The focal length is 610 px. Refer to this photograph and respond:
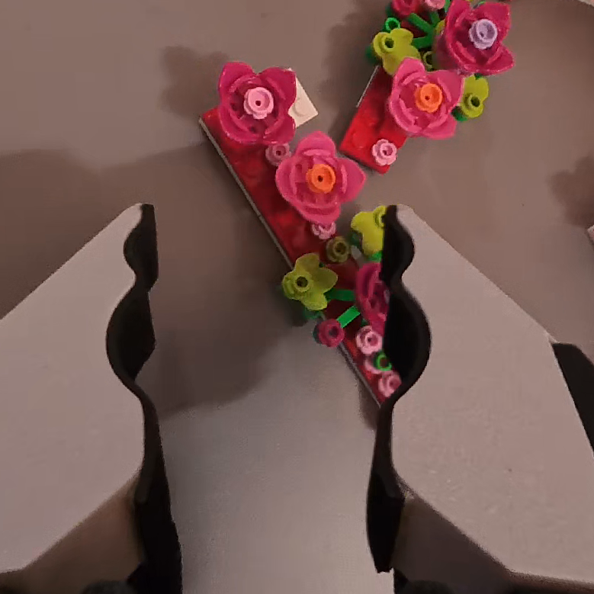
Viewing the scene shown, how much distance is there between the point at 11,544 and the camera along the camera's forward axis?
6.6 centimetres

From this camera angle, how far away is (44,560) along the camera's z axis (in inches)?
2.53

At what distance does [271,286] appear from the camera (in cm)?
18.0

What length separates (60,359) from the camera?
88 mm

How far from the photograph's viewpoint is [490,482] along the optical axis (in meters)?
0.074

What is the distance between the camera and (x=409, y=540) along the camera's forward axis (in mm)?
74

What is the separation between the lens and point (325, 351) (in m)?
0.184
